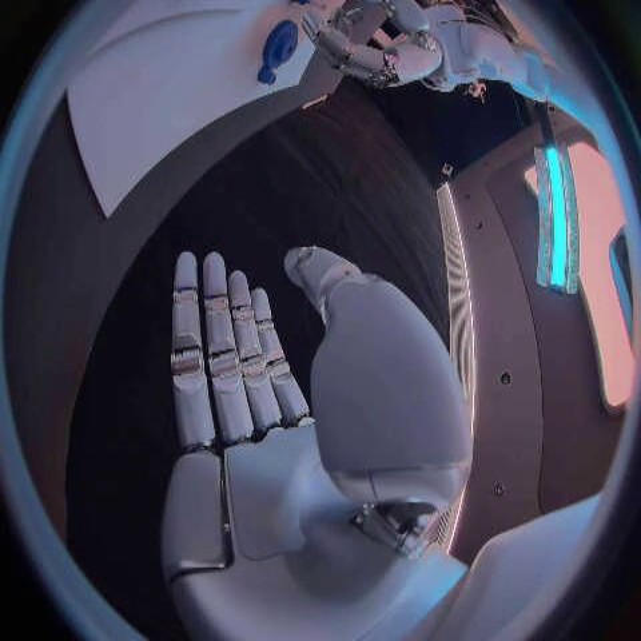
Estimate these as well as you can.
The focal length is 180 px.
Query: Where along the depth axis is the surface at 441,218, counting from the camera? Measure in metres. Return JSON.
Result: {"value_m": 1.999}
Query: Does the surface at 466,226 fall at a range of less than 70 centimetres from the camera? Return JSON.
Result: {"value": false}
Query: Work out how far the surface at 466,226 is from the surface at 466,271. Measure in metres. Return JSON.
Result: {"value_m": 0.539}
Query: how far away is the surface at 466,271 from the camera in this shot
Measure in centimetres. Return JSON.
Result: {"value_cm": 148.5}
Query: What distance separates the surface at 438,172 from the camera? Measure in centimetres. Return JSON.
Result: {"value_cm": 197.1}
